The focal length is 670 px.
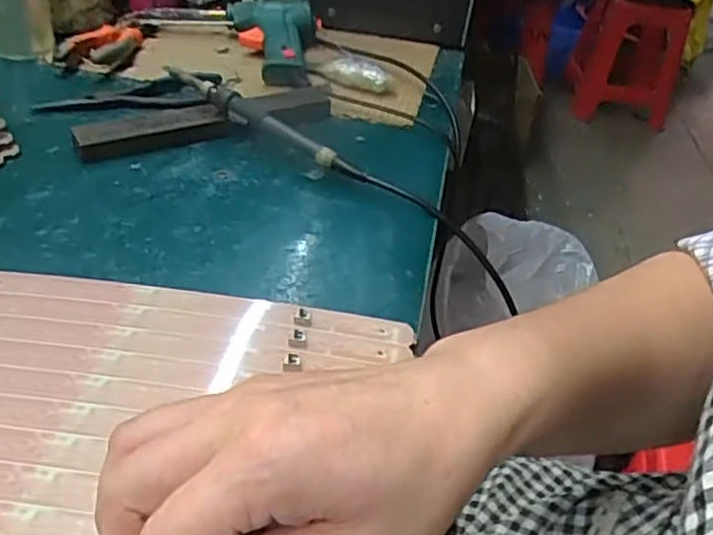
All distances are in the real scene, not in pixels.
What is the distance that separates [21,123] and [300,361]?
360 millimetres

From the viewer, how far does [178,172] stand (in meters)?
0.50

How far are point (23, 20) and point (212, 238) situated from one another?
0.36m

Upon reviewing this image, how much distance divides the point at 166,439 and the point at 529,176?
2.13 metres

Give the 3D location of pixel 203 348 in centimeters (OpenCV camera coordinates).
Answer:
(-7.7, 4.1, 33.8)

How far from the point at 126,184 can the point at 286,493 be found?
33.9 cm

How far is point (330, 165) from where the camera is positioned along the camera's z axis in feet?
1.63

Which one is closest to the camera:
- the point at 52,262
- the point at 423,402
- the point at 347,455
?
the point at 347,455

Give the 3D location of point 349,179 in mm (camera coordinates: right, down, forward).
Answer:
(-5, -64, 491)

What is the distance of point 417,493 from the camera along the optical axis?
0.20 m

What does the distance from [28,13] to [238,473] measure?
596 millimetres

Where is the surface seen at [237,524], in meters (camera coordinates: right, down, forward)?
(-0.034, 0.074, 0.195)

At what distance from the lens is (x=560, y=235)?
0.84 meters

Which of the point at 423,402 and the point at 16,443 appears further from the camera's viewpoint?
the point at 16,443

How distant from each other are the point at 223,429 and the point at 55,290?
0.20 m

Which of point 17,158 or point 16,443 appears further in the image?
point 17,158

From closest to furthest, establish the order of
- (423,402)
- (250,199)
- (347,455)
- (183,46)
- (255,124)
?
(347,455) → (423,402) → (250,199) → (255,124) → (183,46)

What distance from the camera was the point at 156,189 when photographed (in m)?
0.47

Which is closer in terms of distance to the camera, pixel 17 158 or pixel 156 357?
pixel 156 357

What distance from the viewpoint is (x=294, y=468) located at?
0.19 metres

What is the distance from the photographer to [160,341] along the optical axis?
0.34m

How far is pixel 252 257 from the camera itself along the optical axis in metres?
0.41

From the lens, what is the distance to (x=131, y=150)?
50.5 centimetres
